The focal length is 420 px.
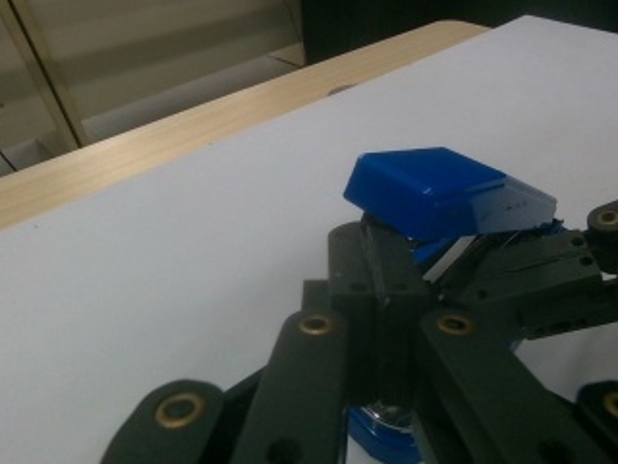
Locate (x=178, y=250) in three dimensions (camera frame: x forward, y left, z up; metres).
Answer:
(0.205, 0.063, -0.009)

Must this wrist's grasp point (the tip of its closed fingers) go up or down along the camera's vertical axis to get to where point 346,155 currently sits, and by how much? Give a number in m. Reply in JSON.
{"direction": "up", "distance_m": 0.055}

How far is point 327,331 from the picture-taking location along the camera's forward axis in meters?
0.063

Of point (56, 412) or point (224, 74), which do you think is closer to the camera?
point (56, 412)

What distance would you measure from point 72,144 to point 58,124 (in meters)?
0.067

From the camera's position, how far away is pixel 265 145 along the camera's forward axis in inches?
10.73

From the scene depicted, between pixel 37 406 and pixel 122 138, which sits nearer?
pixel 37 406

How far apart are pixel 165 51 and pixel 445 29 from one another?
1.079 metres

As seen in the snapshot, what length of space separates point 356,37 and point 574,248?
1.220 meters

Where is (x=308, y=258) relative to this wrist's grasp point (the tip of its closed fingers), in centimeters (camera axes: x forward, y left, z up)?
(8.4, 1.3, -0.5)

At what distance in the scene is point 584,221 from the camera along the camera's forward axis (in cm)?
20.6

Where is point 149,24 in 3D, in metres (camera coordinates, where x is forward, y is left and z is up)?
(1.255, 0.473, 0.618)

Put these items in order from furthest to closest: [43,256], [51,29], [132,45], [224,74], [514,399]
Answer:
[224,74], [132,45], [51,29], [43,256], [514,399]

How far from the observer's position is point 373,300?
0.072 metres

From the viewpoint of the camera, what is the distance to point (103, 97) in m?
1.266

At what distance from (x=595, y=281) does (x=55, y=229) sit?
9.31 inches

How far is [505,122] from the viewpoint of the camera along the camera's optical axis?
0.283m

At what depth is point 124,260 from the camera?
0.664ft

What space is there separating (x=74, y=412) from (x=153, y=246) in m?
0.083

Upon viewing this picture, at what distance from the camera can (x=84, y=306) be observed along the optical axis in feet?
0.599

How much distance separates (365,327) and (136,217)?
18.5cm

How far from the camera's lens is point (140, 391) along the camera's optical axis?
0.500 feet

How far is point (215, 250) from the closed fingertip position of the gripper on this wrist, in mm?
108

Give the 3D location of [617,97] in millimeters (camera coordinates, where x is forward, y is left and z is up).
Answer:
(300, -228, 99)

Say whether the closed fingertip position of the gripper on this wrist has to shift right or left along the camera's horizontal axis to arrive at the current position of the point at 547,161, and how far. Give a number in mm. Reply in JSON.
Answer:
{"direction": "right", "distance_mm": 130}

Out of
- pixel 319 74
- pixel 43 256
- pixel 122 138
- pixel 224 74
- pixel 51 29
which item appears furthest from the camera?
pixel 224 74

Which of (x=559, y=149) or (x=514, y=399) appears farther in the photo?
(x=559, y=149)
